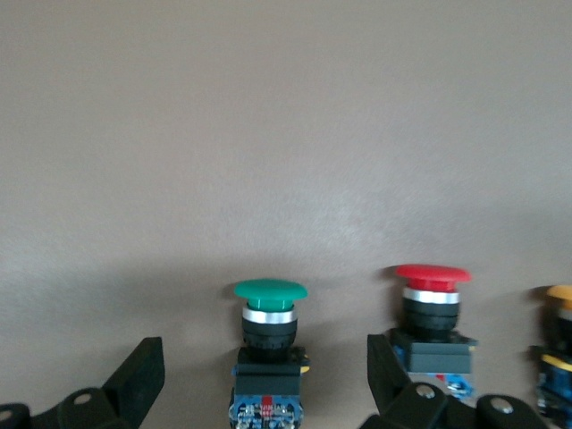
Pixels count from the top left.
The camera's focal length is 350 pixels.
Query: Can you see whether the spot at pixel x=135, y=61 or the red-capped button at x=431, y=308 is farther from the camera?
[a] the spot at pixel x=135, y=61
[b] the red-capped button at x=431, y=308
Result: a
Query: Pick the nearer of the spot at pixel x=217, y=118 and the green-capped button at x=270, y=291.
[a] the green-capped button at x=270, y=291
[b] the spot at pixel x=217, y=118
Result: a
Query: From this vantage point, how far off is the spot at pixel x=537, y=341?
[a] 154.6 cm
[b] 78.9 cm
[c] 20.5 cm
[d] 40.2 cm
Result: c
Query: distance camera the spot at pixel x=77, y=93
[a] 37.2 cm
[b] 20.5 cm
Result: b
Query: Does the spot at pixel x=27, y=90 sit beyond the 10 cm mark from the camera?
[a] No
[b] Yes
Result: b
